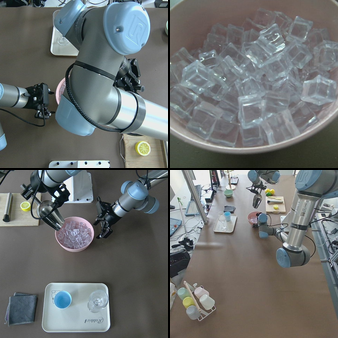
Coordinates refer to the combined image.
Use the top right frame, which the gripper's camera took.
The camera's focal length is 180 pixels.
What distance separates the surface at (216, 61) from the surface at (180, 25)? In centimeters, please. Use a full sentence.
The straight-line distance between the surface at (216, 61) and the surface at (180, 25) is 5.9 cm.
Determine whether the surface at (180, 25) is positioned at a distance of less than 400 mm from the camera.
Yes
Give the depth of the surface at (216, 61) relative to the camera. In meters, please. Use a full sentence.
The camera is separated from the surface at (216, 61) by 0.204 m.
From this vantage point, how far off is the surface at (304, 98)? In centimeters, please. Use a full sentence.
Along the camera's viewing axis, the surface at (304, 98) is 16.0 cm out.
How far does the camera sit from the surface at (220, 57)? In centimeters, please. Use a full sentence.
The surface at (220, 57) is at a depth of 20.5 cm.
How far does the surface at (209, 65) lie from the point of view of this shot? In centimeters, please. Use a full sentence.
The z-distance from the camera to the surface at (209, 65) is 20.1 cm.
